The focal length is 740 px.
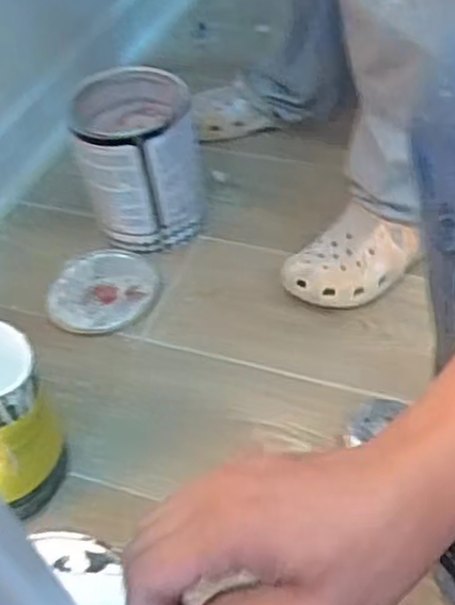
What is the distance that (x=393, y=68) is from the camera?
844 mm

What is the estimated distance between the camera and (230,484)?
0.958 feet

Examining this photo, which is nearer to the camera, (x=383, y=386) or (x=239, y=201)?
(x=383, y=386)

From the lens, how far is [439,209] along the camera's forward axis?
420 millimetres

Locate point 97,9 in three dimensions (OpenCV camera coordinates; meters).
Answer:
(-0.246, -0.559, 1.447)

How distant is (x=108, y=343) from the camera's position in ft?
3.14

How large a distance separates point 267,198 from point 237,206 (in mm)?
51

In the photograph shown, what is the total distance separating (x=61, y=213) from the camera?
114.3 cm

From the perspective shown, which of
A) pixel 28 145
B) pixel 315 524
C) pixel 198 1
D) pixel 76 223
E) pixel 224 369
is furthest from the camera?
pixel 198 1

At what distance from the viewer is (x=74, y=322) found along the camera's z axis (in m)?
0.98

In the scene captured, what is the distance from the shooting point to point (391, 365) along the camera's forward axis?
883 mm

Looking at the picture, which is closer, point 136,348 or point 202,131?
point 136,348

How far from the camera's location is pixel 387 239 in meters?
0.93

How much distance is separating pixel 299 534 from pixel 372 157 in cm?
71.8

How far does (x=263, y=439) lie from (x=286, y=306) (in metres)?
0.20

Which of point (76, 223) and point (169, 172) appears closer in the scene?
point (169, 172)

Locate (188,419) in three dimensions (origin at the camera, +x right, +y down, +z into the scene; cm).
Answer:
(-4.5, 13.8, 86.7)

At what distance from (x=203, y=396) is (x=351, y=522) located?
61.3cm

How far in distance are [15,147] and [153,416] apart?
0.63 m

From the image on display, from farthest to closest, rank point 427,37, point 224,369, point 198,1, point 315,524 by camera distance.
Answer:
point 198,1, point 224,369, point 427,37, point 315,524

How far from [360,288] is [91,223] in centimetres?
41.9

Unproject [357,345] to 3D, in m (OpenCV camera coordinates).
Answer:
(0.162, 0.054, 0.917)

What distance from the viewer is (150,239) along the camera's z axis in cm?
103.8
